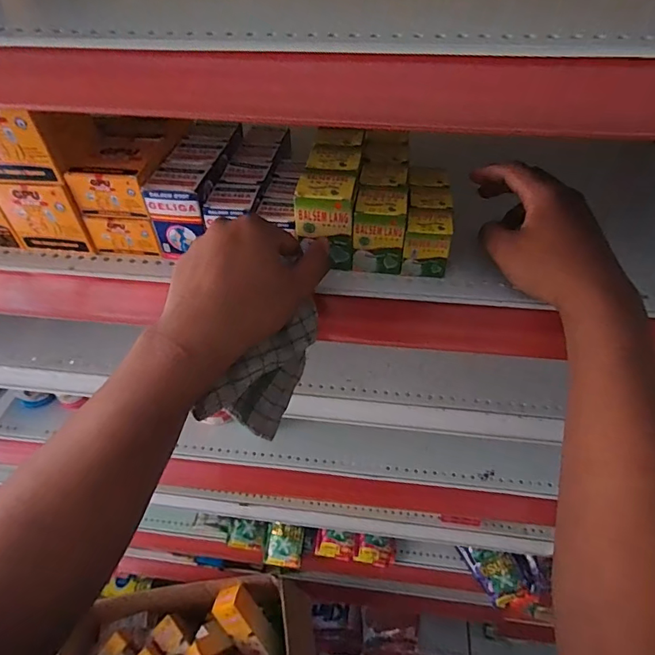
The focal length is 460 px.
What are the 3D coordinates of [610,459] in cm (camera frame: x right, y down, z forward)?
(17.5, 8.1, 28.1)

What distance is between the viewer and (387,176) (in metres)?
0.396

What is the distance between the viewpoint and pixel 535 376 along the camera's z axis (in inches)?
20.35

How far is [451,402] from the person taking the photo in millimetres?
508

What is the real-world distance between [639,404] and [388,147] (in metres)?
0.299

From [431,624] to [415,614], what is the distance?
50 millimetres

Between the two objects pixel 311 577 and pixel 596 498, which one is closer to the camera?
pixel 596 498

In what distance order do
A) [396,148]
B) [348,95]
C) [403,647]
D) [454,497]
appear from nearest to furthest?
1. [348,95]
2. [396,148]
3. [454,497]
4. [403,647]

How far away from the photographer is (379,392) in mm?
521

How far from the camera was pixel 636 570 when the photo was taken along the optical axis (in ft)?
0.829

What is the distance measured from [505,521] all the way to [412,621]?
27.67 inches

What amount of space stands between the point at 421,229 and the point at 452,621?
1.245 meters

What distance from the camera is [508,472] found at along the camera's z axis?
605 millimetres

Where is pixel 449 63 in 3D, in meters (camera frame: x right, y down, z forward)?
(0.067, -0.145, 0.251)

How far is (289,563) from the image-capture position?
0.851 metres

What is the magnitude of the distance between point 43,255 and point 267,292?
25.7cm

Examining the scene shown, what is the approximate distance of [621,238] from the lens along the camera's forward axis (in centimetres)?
55.2

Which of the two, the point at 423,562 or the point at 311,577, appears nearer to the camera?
the point at 423,562

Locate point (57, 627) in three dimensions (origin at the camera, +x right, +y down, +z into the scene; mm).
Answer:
(-176, 196, 298)

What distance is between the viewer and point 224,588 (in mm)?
904

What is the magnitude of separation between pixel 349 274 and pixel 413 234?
0.066 m

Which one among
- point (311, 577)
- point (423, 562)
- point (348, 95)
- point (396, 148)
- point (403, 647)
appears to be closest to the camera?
point (348, 95)

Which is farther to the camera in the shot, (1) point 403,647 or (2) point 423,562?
(1) point 403,647
